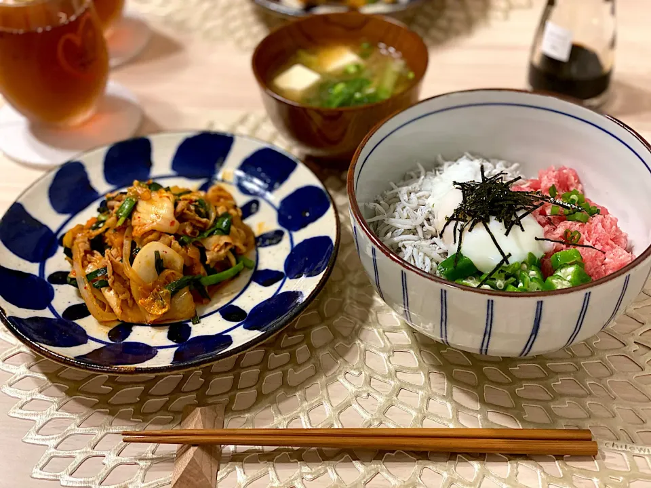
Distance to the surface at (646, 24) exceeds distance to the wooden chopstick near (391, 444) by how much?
275 millimeters.

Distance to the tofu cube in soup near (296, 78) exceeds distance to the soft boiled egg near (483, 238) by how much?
153 millimeters.

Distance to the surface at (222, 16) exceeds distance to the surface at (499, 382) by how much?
288 millimeters.

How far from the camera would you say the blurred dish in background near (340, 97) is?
589 millimeters.

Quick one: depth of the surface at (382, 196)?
515 millimeters.

